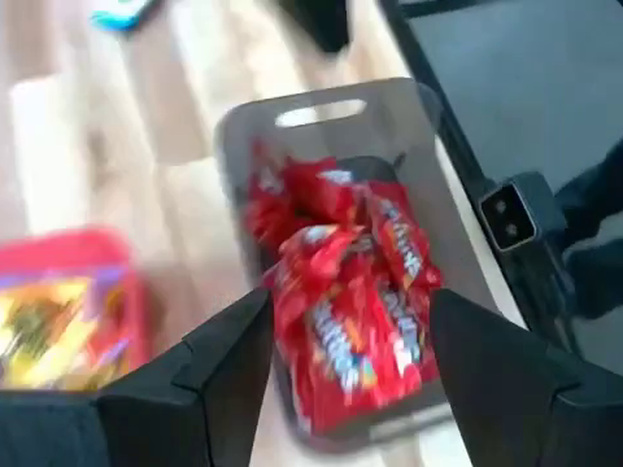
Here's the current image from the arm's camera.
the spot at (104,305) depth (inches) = 9.6
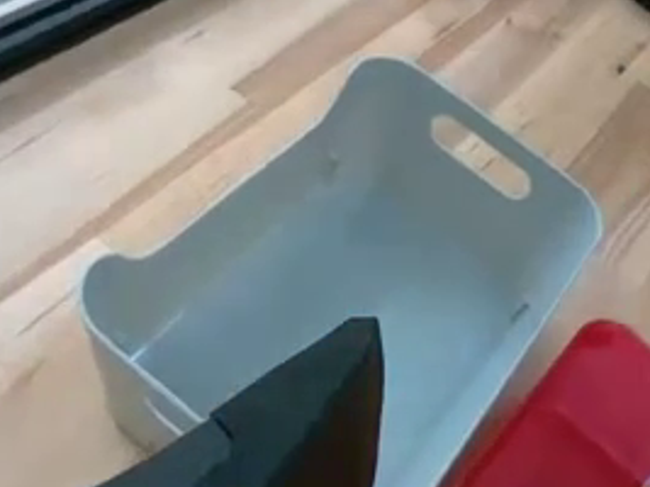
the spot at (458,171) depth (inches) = 15.3
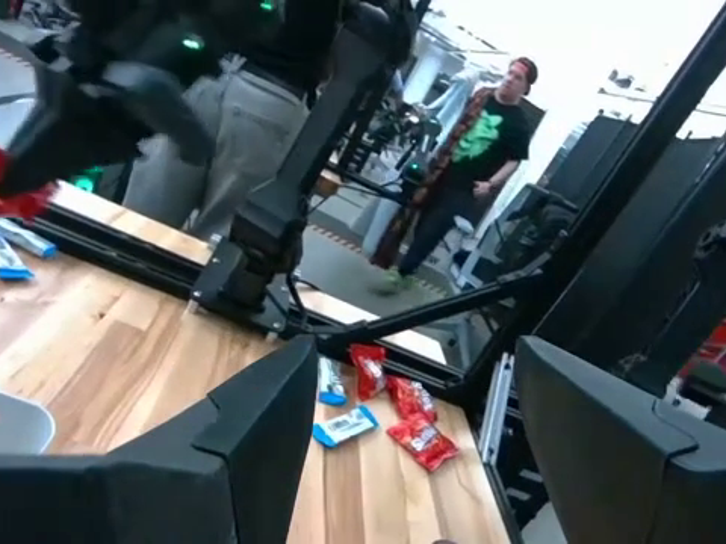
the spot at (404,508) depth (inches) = 19.7
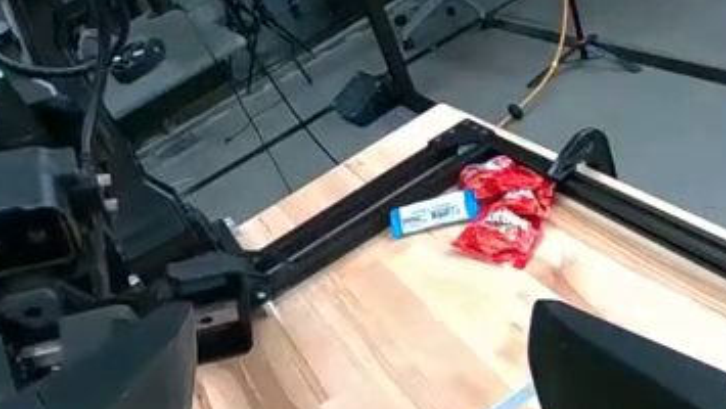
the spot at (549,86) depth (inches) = 103.8
